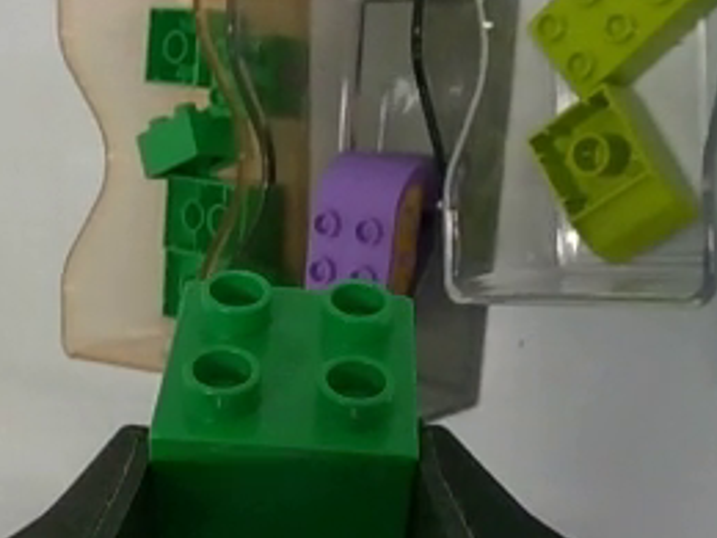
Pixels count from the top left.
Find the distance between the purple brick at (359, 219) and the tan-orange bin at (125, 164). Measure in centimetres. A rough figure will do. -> 14
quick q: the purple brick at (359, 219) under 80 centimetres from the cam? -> yes
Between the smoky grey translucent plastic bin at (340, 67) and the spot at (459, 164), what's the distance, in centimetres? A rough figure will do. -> 11
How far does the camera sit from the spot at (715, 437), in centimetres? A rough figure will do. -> 34
